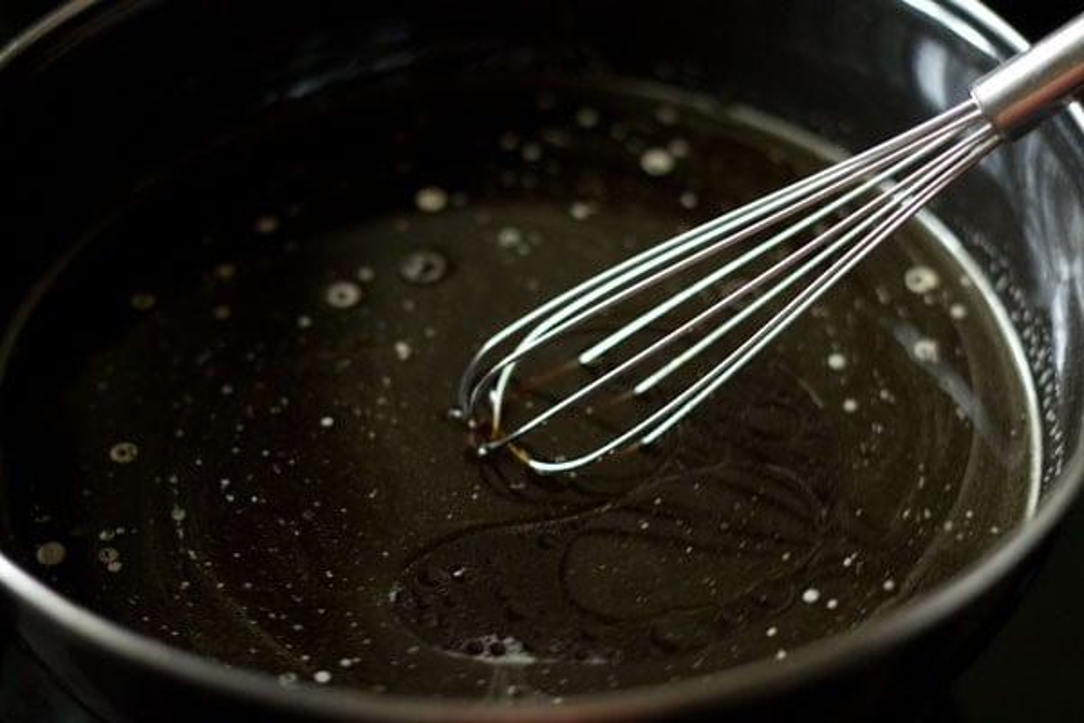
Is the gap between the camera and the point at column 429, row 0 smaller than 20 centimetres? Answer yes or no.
no
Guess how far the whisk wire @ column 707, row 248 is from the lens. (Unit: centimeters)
48.2 centimetres
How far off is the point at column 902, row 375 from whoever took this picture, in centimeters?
50.2 centimetres
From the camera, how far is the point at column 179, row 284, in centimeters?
52.6 centimetres
